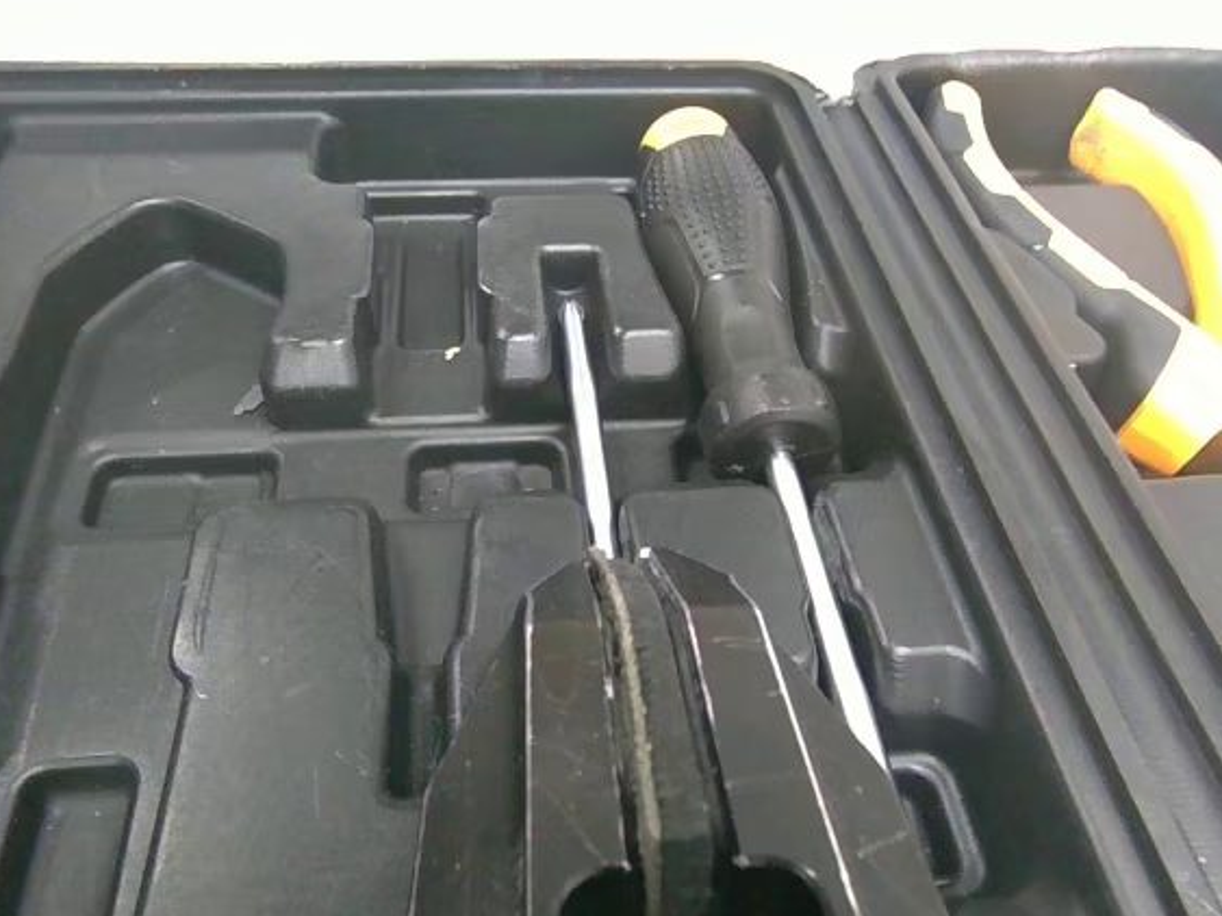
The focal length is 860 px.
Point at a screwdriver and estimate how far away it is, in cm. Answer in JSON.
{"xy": [710, 222], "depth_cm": 14.7}
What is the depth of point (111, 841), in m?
0.103
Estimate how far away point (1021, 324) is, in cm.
12.7
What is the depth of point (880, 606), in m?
0.108
